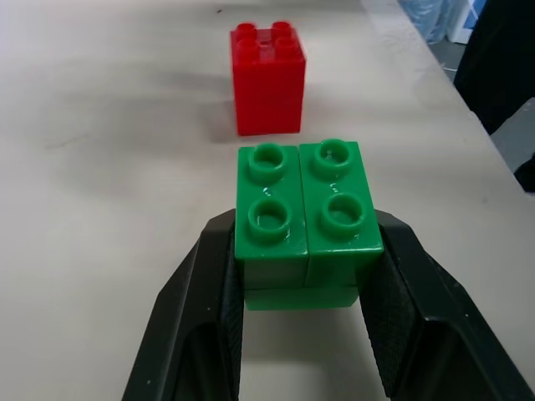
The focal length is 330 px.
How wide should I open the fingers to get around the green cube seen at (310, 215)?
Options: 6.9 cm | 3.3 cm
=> 3.3 cm
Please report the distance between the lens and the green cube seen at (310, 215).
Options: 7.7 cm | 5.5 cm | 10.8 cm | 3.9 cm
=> 7.7 cm
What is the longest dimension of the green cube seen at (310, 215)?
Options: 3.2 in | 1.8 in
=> 1.8 in
